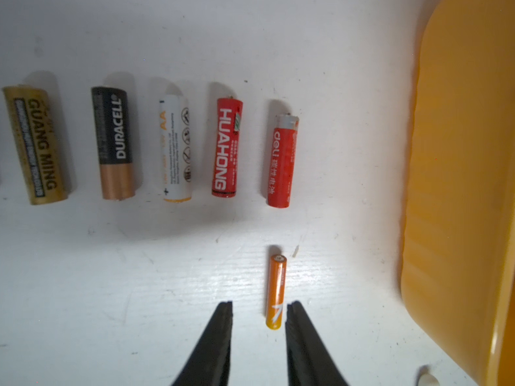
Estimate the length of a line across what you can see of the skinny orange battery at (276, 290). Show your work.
True size ≈ 4.4 cm
Edge pixels: (273, 329), (279, 254)
Size in pixels = sqrt((279 - 273)^2 + (329 - 254)^2) = 75 px
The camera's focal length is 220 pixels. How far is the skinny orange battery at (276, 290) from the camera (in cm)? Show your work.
Distance from the camera = focal length * true size / size in pixels = 220 * 4.4 / 75 = 12.9 cm
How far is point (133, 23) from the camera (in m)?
0.10
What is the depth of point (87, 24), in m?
0.10
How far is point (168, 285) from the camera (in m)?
0.13
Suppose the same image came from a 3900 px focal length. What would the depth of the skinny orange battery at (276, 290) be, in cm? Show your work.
Distance from the camera = focal length * true size / size in pixels = 3900 * 4.4 / 75 = 228.8 cm
